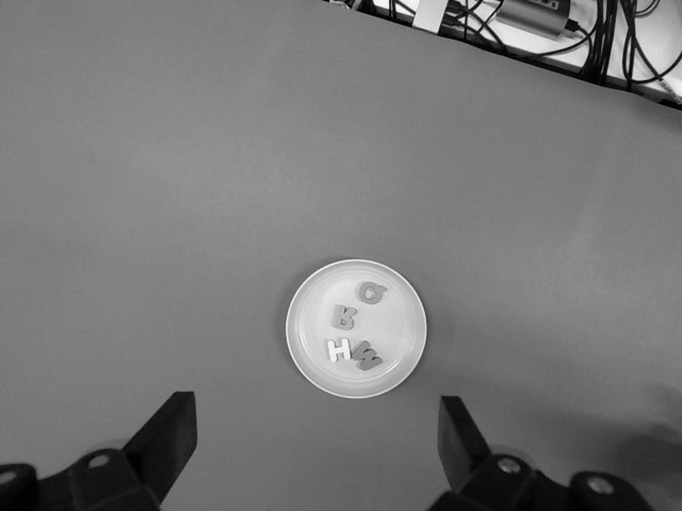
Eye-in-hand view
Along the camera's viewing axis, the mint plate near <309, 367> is 597 mm out.
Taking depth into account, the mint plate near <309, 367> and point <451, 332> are 214 mm apart.
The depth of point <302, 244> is 608 mm.
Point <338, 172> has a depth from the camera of 605 mm.
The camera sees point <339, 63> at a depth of 600 mm.
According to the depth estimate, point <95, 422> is 622 mm from the camera.
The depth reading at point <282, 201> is 607 mm.
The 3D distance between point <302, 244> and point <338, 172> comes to 117 mm.
